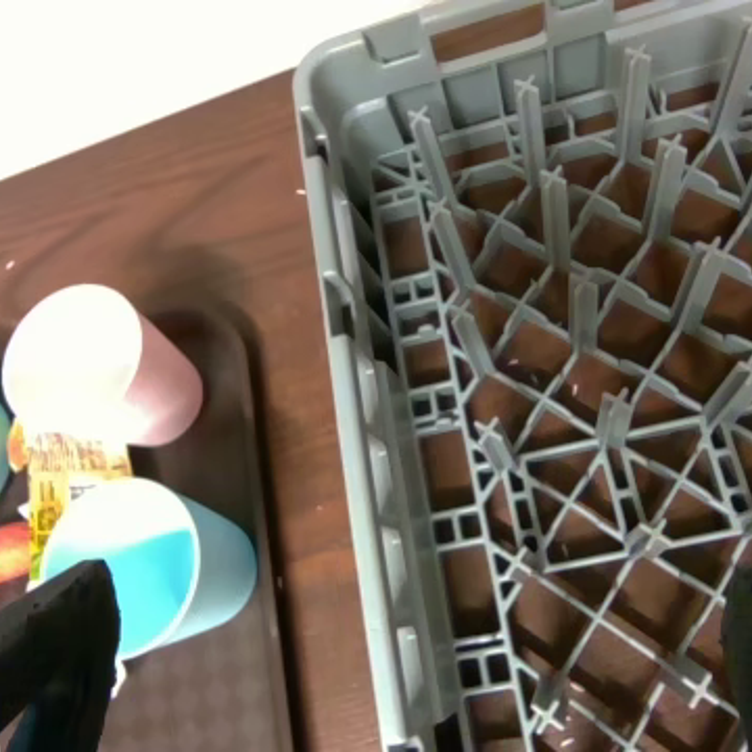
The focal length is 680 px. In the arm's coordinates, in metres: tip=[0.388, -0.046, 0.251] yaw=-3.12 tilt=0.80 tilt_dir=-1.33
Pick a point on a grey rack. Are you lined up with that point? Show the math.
Grey rack: pixel (690, 400)
Going straight down, the gripper lands at: (544, 620)
Offset right in the picture ≈ 0.076 m
Offset up in the picture ≈ 0.102 m
Picture right, in the arm's axes = (cos(yaw), sin(yaw)) = (cos(-3.12), sin(-3.12)) = (-1.000, -0.022)
Picture up, in the arm's axes = (-sin(yaw), cos(yaw)) = (0.022, -1.000)
Move = offset right × picture right + offset up × picture up = 0.076 × (-1.000, -0.022) + 0.102 × (0.022, -1.000) = (-0.074, -0.104) m
New position = tip + move = (0.388, -0.046) + (-0.074, -0.104) = (0.314, -0.150) m
Length of the move = √((-0.074)² + (-0.104)²) = 0.128 m
Lined up (within 0.02 m)? 0.128 ≥ 0.02, so no
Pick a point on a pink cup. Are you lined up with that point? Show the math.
Pink cup: pixel (86, 377)
Going straight down, the gripper lands at: (544, 620)
Offset right in the picture ≈ -0.237 m
Offset up in the picture ≈ 0.123 m
Picture right, in the arm's axes = (cos(yaw), sin(yaw)) = (cos(-3.12), sin(-3.12)) = (-1.000, -0.022)
Picture up, in the arm's axes = (-sin(yaw), cos(yaw)) = (0.022, -1.000)
Move = offset right × picture right + offset up × picture up = -0.237 × (-1.000, -0.022) + 0.123 × (0.022, -1.000) = (0.240, -0.118) m
New position = tip + move = (0.388, -0.046) + (0.240, -0.118) = (0.628, -0.164) m
Length of the move = √(0.240² + (-0.118)²) = 0.267 m
Lined up (within 0.02 m)? 0.267 ≥ 0.02, so no
